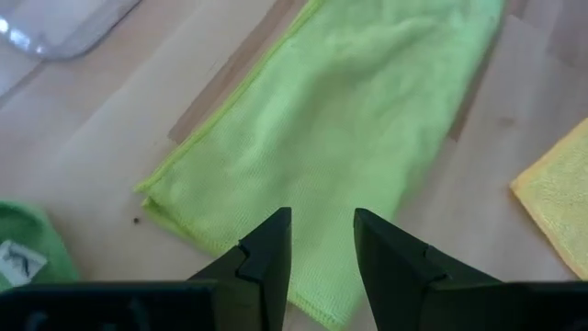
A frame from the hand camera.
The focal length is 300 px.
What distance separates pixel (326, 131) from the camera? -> 20.6 centimetres.
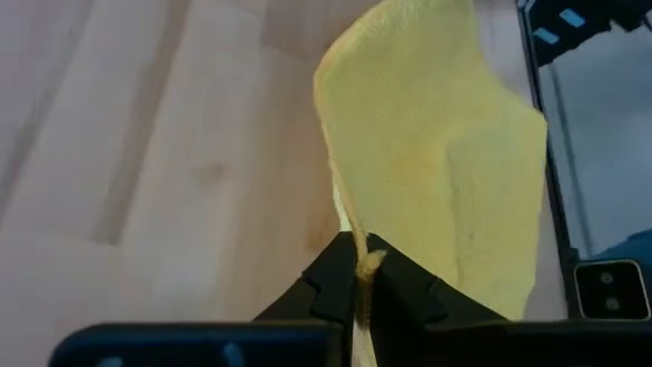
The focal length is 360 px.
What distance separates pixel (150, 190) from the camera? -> 16.8 centimetres.
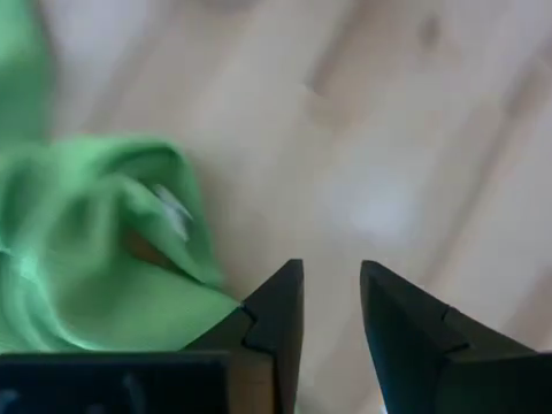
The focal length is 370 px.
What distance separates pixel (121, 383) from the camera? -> 3.6 centimetres.
